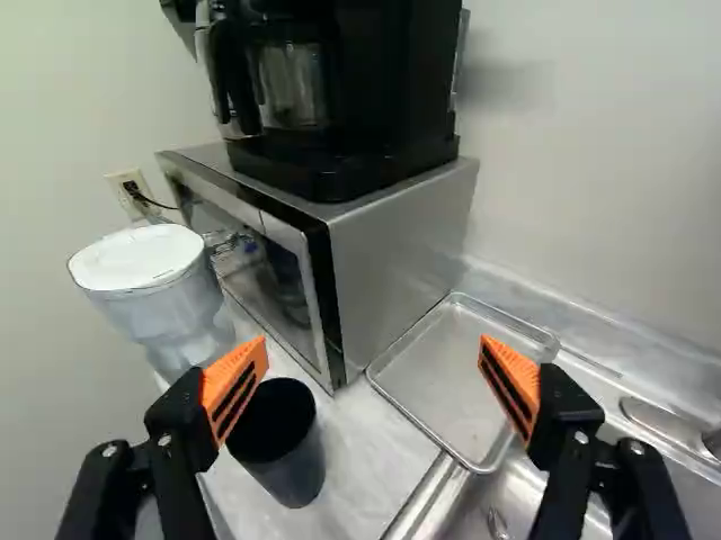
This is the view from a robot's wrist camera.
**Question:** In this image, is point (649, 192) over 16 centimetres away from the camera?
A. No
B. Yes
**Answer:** B.

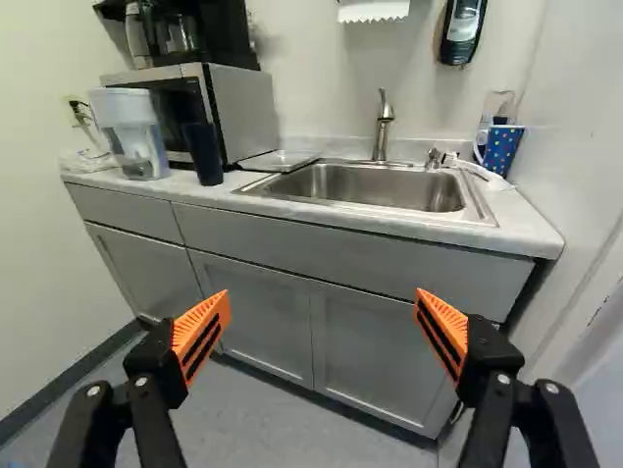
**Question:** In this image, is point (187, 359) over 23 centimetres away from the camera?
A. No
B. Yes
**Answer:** A.

